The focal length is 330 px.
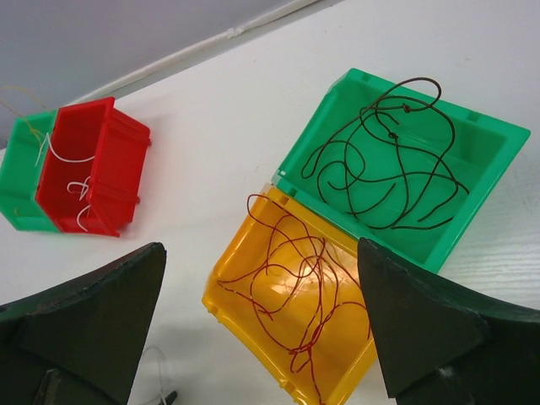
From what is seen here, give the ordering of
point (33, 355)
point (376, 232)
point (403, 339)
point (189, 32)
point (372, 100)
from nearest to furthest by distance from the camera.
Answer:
point (33, 355)
point (403, 339)
point (372, 100)
point (376, 232)
point (189, 32)

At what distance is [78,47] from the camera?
51.5 centimetres

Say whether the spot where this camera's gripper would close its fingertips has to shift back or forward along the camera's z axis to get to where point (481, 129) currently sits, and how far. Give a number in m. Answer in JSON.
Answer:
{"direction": "forward", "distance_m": 0.078}

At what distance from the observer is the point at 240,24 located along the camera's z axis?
48.6 centimetres

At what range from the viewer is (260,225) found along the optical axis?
33.3cm

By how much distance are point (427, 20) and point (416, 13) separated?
17 millimetres

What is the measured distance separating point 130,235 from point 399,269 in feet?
1.415

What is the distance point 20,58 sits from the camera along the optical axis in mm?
531

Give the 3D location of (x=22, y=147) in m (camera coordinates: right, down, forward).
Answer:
(-0.410, -0.095, 0.542)

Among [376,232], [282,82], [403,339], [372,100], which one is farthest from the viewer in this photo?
[282,82]

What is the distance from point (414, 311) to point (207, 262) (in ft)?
1.073

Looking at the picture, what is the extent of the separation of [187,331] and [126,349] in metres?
0.292

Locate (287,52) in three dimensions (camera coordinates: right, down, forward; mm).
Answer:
(20, -194, 424)

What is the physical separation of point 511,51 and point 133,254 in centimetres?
36.5

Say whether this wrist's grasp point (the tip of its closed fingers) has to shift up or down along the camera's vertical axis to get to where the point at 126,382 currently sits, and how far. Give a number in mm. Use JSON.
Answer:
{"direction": "down", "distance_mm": 40}

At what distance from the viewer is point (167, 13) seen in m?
0.466

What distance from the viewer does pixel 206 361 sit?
0.360 meters

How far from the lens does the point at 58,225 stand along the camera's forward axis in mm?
475

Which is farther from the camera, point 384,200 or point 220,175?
point 220,175

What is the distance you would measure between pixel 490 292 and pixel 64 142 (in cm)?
55.2

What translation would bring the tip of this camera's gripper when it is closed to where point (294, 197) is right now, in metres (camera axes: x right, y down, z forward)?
(0.024, -0.026, 0.128)

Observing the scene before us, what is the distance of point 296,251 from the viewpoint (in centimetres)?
34.1

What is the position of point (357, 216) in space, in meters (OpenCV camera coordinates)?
(0.083, 0.011, 0.323)

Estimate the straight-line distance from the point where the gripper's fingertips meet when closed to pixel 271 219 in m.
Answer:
0.188

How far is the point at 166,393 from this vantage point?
0.371 meters

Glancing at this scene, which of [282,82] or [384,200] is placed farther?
[282,82]
